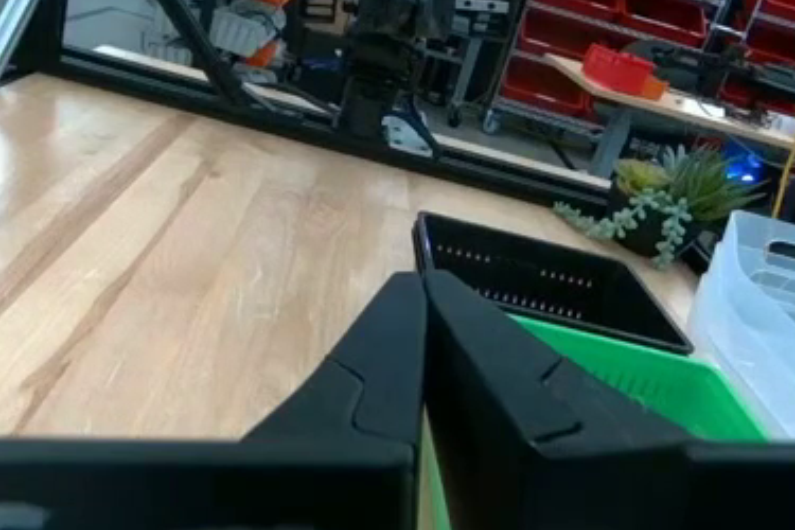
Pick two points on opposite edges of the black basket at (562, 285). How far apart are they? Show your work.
Actual span: about 15.7 cm
Edge pixels: (416, 249), (663, 311)
Span in pixels = sqrt((663 - 416)^2 + (311 - 249)^2) = 255 px
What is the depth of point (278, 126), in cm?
74.9
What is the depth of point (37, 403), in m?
0.308
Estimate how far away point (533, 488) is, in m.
0.058
